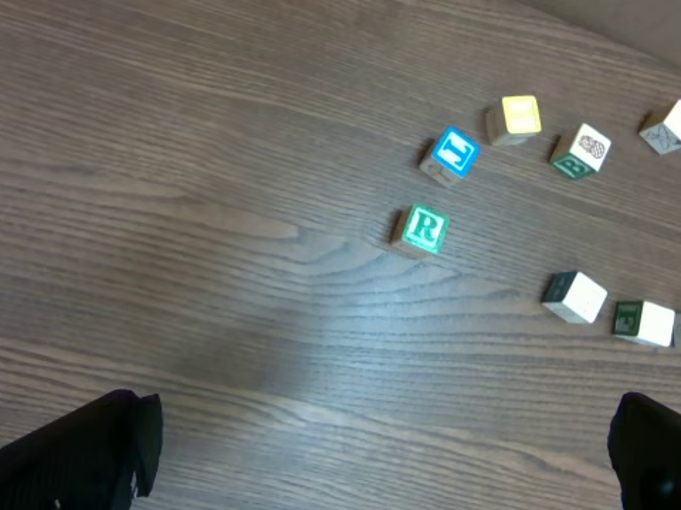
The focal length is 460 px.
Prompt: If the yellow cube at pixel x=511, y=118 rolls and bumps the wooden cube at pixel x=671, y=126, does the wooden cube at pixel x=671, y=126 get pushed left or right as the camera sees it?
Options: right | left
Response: right

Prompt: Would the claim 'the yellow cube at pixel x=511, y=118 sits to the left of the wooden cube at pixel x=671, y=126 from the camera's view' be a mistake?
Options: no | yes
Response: no

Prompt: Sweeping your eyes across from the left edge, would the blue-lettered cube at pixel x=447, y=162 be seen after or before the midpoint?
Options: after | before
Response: after

